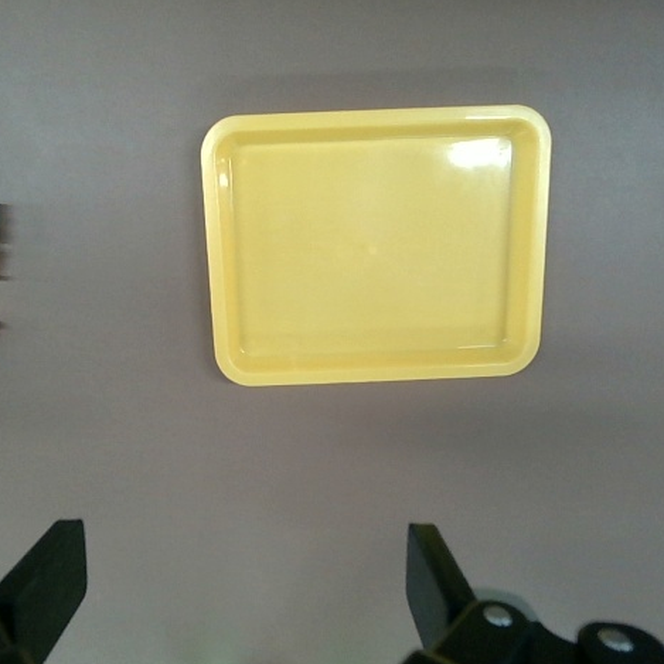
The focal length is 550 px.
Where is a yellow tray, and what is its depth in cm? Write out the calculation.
Position in the image: (377, 121)
Opposite edges: (207, 253), (545, 238)
Apparent size = √((545 - 207)² + (253 - 238)²) = 338 px
True size ≈ 33.6 cm
Distance from the camera = focal length × true size / apparent size = 550 × 33.6 / 338 = 54.7 cm
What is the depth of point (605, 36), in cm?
52.2
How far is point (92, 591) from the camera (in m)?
0.647
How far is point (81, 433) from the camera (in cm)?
60.6
